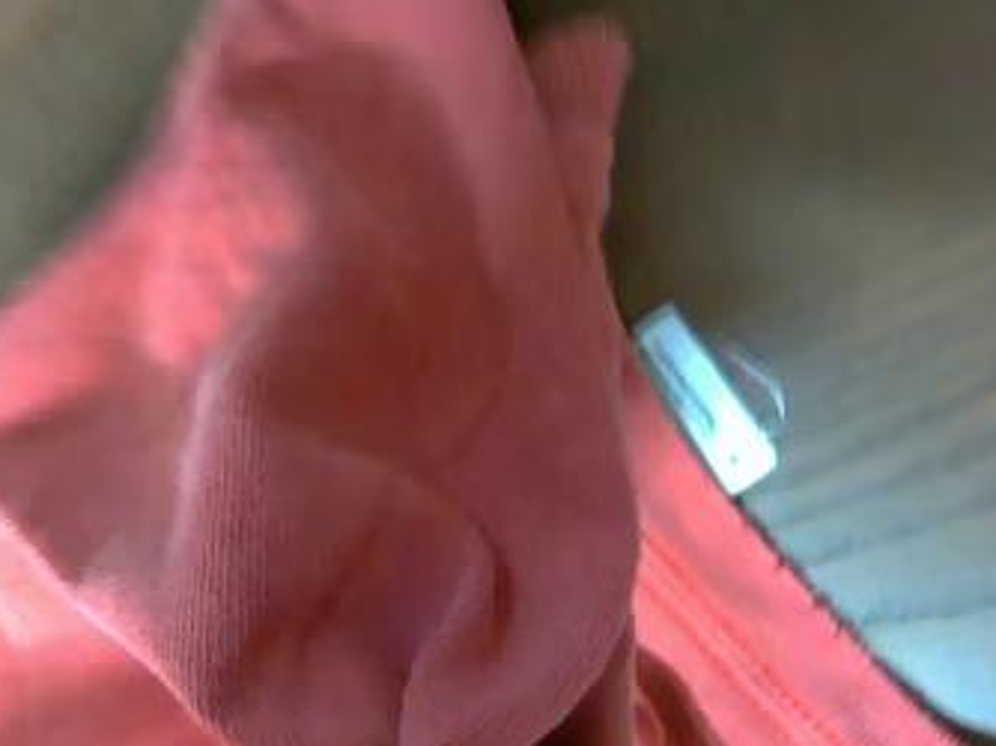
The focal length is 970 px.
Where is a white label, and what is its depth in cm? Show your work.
Location: (714, 413)
Edges: (647, 316), (756, 480)
Size in pixels = √((756 - 647)² + (480 - 316)²) = 197 px
Physical size ≈ 3.5 cm
Depth = focal length × physical size / size in pixels = 970 × 3.5 / 197 = 17.2 cm
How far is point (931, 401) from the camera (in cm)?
16.0
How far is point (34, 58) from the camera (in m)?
0.19
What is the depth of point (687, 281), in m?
0.17
